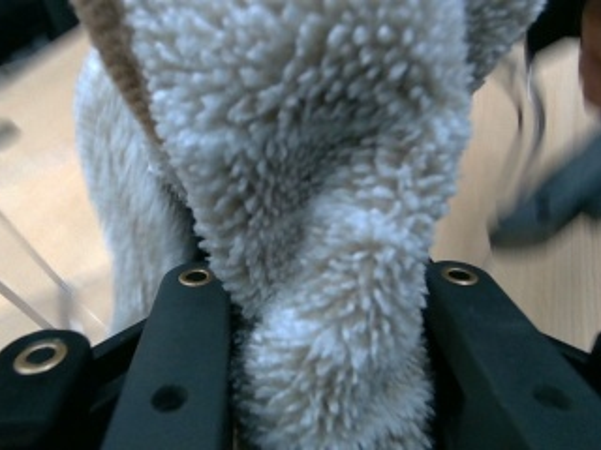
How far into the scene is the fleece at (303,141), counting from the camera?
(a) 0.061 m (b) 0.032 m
(a) 0.061 m
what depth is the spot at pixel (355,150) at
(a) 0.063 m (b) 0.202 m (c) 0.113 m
(a) 0.063 m
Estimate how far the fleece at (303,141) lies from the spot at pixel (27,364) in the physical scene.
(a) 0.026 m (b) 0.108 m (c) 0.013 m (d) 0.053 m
(d) 0.053 m
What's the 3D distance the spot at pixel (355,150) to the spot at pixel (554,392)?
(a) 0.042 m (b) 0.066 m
(a) 0.042 m
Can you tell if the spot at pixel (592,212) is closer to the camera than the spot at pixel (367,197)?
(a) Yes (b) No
(b) No
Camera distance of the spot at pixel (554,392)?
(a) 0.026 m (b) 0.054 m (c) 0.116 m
(b) 0.054 m
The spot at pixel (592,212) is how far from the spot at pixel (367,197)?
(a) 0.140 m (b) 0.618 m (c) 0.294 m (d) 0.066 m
(d) 0.066 m
